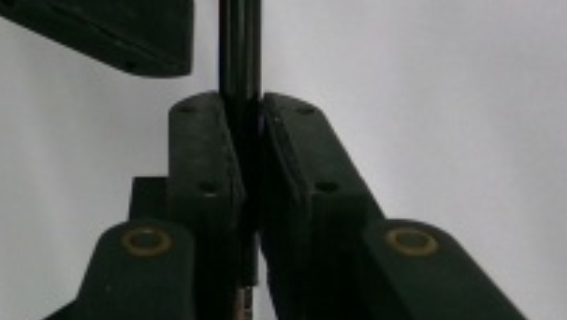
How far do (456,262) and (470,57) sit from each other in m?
0.13

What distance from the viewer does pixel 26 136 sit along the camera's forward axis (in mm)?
198

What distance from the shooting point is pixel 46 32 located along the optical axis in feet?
0.36

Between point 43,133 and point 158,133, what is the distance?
4.1cm

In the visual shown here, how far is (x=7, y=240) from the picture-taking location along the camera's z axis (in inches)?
7.77

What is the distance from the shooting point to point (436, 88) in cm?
19.4

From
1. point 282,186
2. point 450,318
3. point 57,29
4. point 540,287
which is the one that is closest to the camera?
point 450,318

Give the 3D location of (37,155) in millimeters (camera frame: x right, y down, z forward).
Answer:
(-83, -1, 197)

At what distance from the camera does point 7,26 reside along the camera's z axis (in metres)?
0.20

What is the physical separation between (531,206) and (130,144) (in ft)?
0.40

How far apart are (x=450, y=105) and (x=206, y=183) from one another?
13.2 cm

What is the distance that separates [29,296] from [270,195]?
0.463 feet

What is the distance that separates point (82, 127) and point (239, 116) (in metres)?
0.12

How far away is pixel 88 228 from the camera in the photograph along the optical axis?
0.20 meters

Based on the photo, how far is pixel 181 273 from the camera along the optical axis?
0.213ft

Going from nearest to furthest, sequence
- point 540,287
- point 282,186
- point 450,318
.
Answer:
point 450,318 → point 282,186 → point 540,287

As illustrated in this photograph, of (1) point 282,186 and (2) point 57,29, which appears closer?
(1) point 282,186

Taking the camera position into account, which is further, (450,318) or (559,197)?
(559,197)

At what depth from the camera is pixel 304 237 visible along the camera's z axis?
7.7 centimetres

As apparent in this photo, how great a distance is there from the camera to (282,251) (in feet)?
0.28

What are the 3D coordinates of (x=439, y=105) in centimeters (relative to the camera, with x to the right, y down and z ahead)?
(4.6, -1.7, 19.4)

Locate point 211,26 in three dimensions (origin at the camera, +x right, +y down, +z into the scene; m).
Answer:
(-0.024, -0.044, 0.197)

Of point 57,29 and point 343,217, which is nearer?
point 343,217
